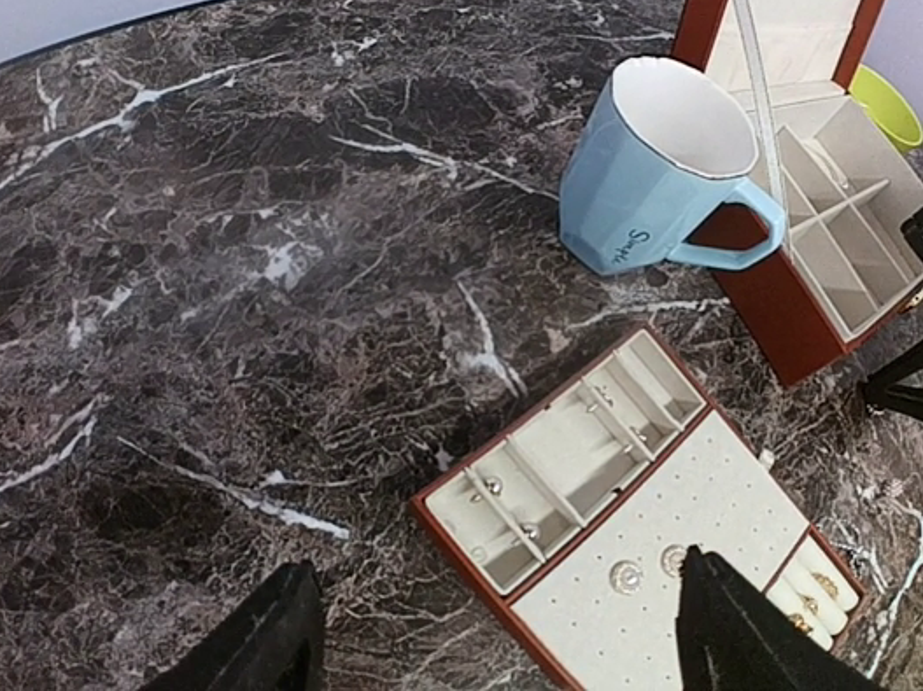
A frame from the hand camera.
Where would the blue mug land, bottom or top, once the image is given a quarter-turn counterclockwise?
top
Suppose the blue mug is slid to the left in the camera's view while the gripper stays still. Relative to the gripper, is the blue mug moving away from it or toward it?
toward it
